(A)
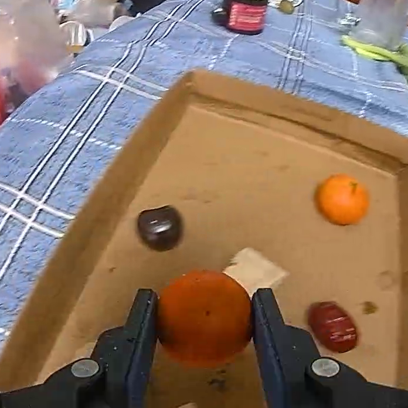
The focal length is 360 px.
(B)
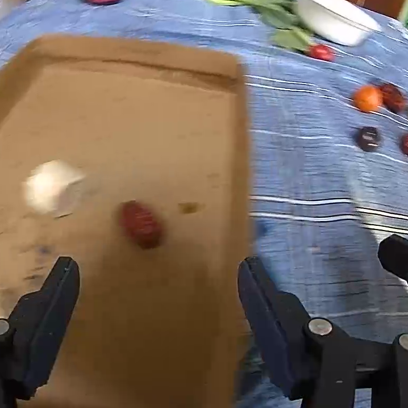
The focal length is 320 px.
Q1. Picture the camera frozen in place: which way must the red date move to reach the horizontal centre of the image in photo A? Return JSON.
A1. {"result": "left"}

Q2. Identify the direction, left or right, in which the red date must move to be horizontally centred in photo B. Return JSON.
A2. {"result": "right"}

